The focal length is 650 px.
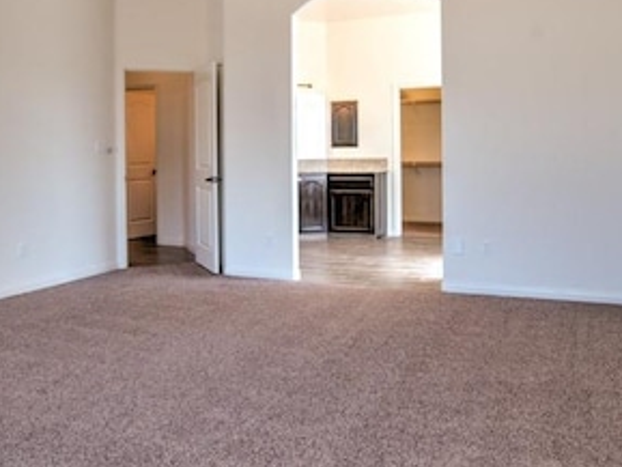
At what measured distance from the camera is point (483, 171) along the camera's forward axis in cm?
524

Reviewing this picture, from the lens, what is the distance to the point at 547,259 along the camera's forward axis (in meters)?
5.17

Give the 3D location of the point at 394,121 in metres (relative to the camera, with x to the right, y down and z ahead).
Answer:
(1.15, -1.57, 8.87)

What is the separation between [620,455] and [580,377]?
33.8 inches

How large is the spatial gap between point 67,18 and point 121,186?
1.75 meters

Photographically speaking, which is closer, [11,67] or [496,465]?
[496,465]

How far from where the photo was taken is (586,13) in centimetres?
479

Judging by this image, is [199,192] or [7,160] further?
[199,192]

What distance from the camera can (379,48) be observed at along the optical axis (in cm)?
874

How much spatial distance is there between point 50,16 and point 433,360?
448 centimetres

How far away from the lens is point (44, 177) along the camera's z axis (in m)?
5.79

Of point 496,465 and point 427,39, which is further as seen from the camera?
point 427,39

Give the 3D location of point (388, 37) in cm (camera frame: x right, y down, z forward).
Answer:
(106, -270, 867)

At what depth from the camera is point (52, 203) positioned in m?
5.90

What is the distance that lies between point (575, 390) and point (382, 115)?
6103 mm

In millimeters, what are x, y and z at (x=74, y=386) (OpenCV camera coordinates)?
(-1196, 752, 3371)

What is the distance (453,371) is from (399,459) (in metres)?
1.06

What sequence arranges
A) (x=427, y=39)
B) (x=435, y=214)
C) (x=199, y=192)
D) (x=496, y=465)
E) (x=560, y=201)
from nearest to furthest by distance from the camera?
(x=496, y=465)
(x=560, y=201)
(x=199, y=192)
(x=427, y=39)
(x=435, y=214)

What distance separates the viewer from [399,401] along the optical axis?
10.4 feet

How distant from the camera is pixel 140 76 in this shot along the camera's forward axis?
25.4 ft

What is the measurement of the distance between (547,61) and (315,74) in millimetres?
4388

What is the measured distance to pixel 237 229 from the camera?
20.5 ft

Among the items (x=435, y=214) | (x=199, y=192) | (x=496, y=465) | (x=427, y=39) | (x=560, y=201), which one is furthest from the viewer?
(x=435, y=214)
